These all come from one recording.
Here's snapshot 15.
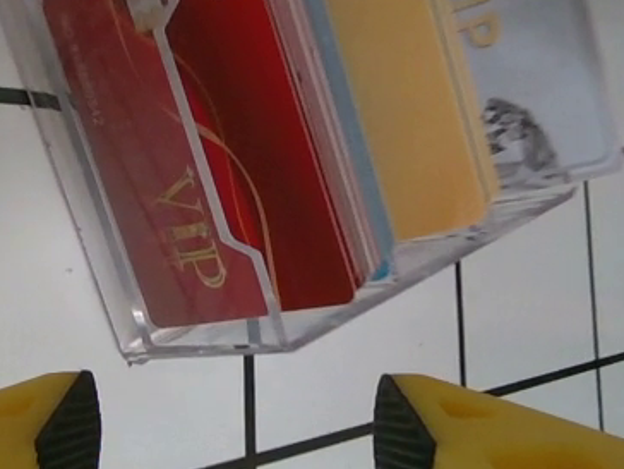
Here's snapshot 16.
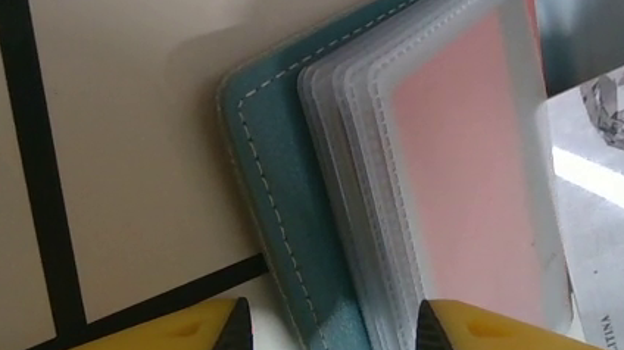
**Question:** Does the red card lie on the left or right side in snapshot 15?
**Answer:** left

